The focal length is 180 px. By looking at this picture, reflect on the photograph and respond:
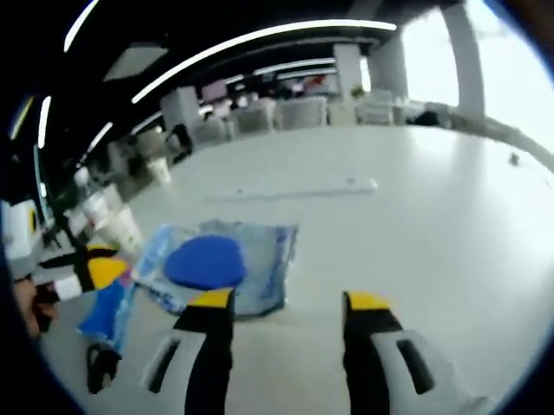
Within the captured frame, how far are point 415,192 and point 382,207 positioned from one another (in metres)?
0.079

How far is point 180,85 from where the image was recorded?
3.664 meters

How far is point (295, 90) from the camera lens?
188.32 inches

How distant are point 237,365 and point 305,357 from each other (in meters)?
0.051

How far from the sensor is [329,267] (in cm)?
16.4

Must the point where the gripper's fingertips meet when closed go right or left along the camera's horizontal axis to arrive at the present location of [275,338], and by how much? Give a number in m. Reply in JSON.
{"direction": "left", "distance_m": 0.018}

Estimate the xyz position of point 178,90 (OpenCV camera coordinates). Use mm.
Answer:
(-2911, -3314, 3603)

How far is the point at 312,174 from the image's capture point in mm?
346

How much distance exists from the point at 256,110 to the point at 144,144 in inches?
164.58

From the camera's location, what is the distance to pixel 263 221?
246 millimetres

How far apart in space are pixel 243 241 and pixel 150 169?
21.52 inches

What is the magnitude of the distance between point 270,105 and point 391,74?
3.692m

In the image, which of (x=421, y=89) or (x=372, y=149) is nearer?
(x=372, y=149)

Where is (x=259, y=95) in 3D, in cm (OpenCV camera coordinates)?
(-44.3, -198.9, 269.4)

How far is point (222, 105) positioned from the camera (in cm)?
280.9

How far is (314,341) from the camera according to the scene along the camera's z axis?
108 mm

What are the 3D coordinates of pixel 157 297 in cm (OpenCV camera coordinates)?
(-14.0, 9.6, 15.1)

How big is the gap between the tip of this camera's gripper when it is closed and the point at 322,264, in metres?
0.048

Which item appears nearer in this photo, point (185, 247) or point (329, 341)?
point (329, 341)

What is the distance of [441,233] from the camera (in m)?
0.158

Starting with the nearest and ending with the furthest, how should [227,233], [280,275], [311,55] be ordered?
[280,275] → [227,233] → [311,55]

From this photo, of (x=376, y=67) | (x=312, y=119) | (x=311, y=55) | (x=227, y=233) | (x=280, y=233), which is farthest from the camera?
(x=311, y=55)

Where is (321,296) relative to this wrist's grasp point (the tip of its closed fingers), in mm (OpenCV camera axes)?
(19, 16, 13)

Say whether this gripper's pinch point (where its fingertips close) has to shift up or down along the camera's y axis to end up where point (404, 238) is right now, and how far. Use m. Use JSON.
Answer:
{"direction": "up", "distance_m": 0.026}

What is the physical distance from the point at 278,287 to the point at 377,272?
0.090 meters

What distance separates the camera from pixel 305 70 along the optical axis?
4.402 meters

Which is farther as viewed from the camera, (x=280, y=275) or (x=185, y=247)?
(x=185, y=247)
